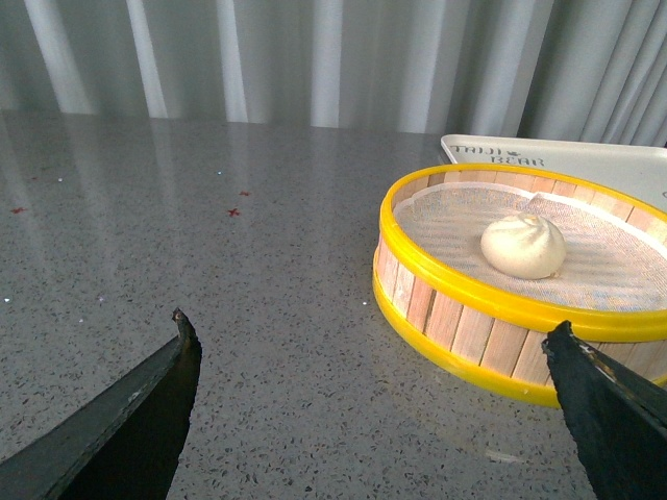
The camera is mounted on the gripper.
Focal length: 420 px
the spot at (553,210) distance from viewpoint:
382 mm
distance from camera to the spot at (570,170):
611 mm
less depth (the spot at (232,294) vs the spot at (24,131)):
The spot at (232,294)
